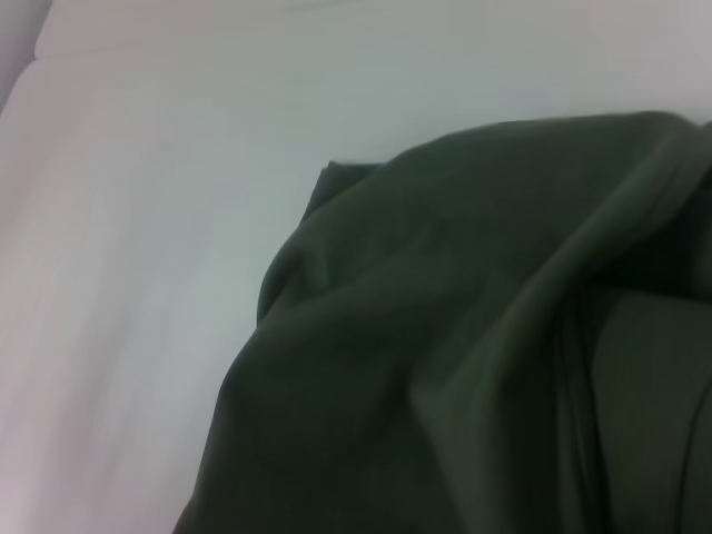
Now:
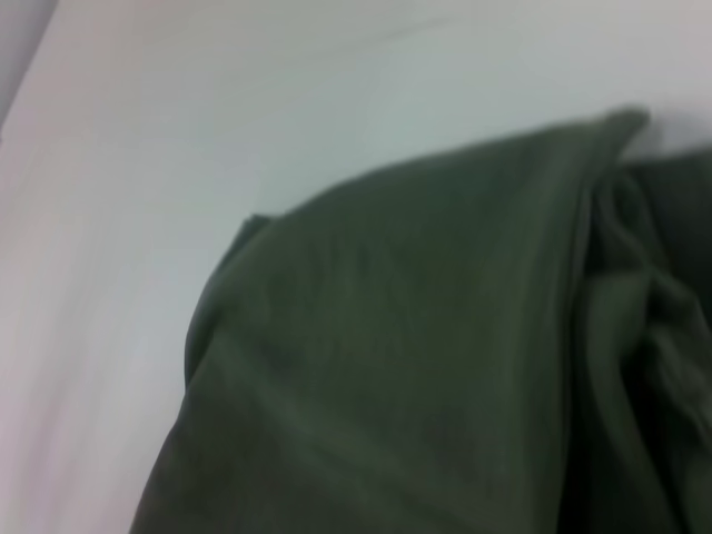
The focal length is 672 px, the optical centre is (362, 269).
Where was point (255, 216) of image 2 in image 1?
[334, 164]
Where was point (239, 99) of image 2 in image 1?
[309, 32]
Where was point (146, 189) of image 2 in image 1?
[203, 126]
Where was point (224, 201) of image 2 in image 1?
[294, 148]
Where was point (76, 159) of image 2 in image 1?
[122, 85]
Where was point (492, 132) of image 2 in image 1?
[619, 96]
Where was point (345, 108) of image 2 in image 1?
[437, 53]
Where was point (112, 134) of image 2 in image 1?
[162, 60]
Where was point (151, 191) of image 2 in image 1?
[210, 129]
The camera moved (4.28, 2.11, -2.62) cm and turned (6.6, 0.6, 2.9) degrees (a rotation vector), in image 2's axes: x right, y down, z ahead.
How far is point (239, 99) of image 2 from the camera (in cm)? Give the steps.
In image 1: (309, 32)
Lens distortion: small
Corrected for the turn = (309, 32) rotated by (-6.6, -0.6, -2.9) degrees = (294, 119)
Disparity in x = 294 - 239 = 55 px
Pixels from centre = 294 - 362 = -68 px
Depth = (focal length · move right - pixels from centre · move ahead) / disparity = (672 · 4.28 - (-68) · (-2.62)) / 55 = (2876.16 - 178.16) / 55 = 2698 / 55 = 49.1 cm
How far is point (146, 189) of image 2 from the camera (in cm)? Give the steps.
In image 1: (203, 126)
Lens distortion: small
Corrected for the turn = (203, 126) rotated by (-6.6, -0.6, -2.9) degrees = (193, 213)
Disparity in x = 193 - 146 = 47 px
Pixels from centre = 193 - 362 = -169 px
Depth = (focal length · move right - pixels from centre · move ahead) / disparity = (672 · 4.28 - (-169) · (-2.62)) / 47 = (2876.16 - 442.78) / 47 = 2433.38 / 47 = 51.8 cm
